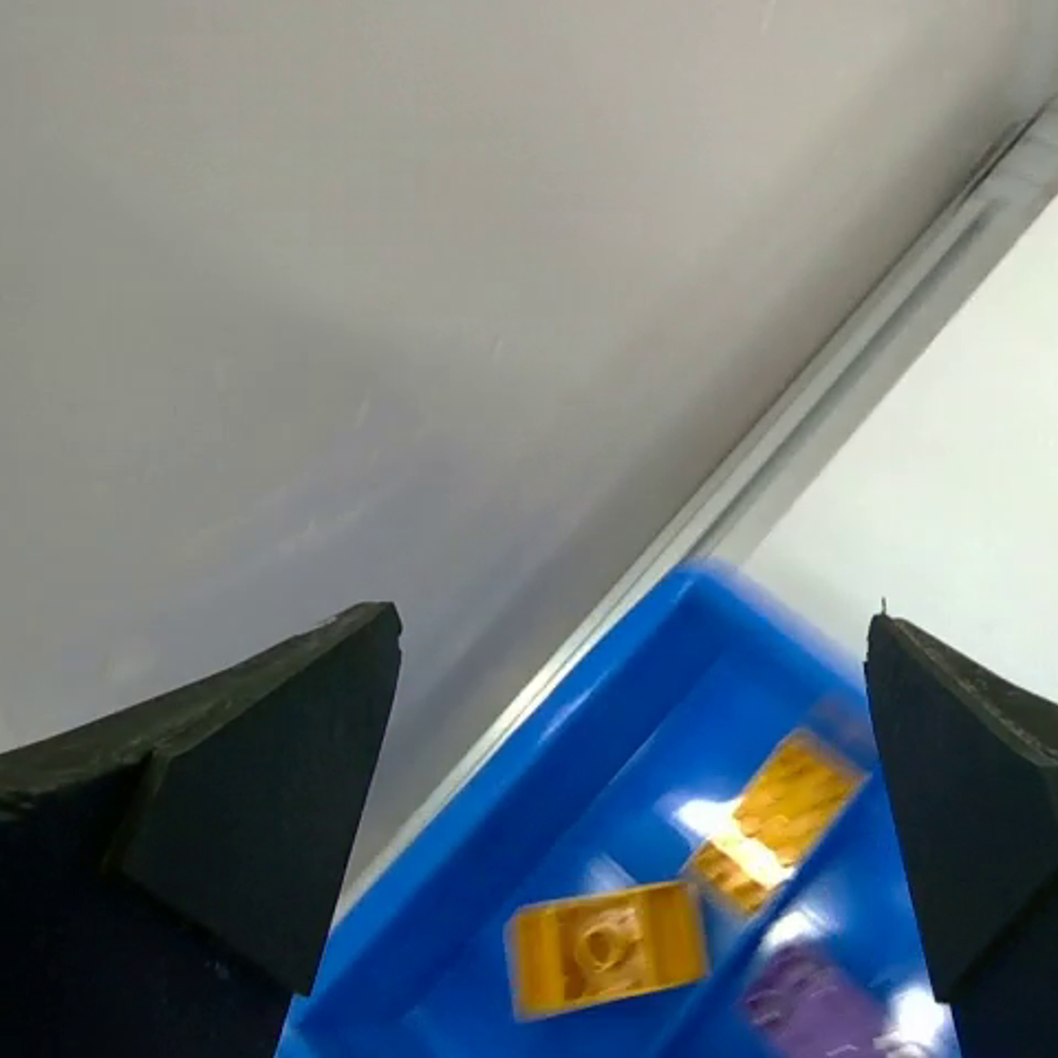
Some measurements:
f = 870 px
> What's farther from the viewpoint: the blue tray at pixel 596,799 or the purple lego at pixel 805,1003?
blue tray
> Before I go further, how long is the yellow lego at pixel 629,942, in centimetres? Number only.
6.3
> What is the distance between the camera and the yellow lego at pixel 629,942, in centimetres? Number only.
27.7
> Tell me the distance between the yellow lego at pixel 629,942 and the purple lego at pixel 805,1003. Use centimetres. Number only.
6.1
